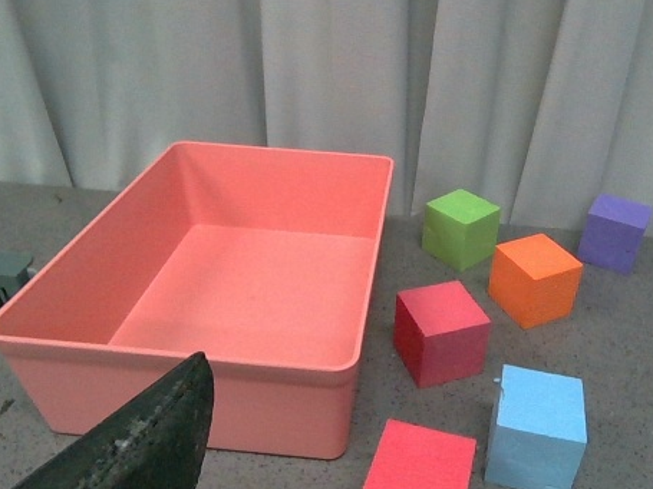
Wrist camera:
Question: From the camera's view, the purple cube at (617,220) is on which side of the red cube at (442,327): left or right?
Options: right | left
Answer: right

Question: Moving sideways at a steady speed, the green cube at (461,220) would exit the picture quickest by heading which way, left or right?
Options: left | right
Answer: right

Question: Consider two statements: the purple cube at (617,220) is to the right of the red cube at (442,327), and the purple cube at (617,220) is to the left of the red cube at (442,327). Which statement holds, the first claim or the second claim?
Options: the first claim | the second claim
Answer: the first claim

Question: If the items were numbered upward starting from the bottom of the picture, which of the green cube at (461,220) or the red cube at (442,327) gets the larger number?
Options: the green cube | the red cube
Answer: the green cube

